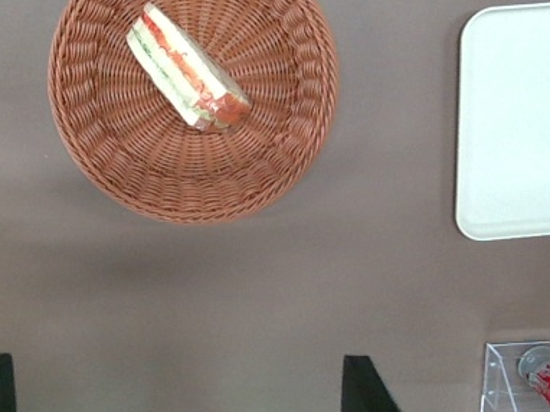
### Tell me how far the end effector's fingertips are from the sandwich. Answer in meters.
approximately 0.379 meters

